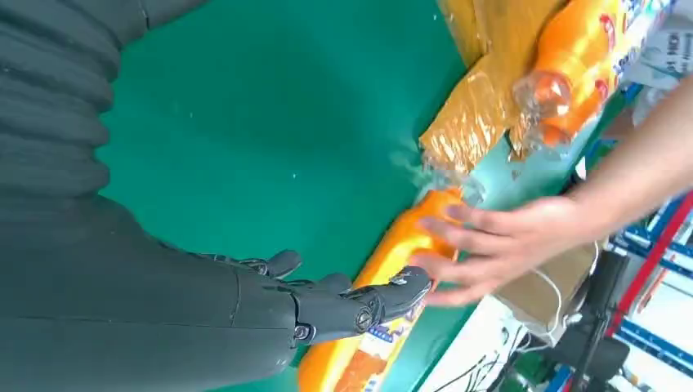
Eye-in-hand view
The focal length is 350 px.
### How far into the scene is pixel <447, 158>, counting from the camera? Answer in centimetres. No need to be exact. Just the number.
41

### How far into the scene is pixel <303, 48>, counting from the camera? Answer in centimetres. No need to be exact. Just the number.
25

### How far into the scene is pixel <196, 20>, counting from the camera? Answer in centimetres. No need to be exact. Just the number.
21

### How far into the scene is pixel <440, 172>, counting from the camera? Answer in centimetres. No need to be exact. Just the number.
42

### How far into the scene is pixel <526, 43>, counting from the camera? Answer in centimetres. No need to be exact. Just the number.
42

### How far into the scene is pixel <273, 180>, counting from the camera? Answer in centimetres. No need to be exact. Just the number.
29

